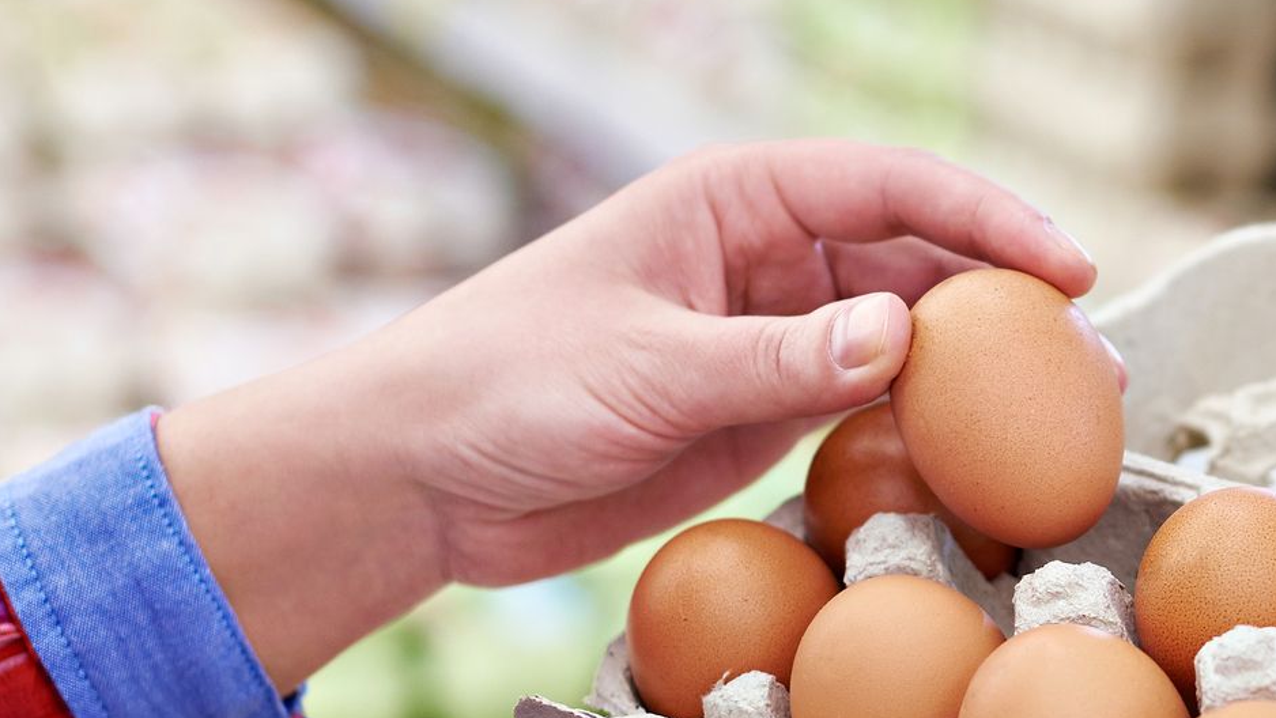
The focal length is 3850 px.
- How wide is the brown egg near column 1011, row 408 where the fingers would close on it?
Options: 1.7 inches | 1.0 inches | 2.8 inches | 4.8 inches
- 1.7 inches
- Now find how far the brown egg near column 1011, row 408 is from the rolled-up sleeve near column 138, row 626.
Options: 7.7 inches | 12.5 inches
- 7.7 inches
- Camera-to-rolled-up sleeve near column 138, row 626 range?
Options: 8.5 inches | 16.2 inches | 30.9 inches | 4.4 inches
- 30.9 inches
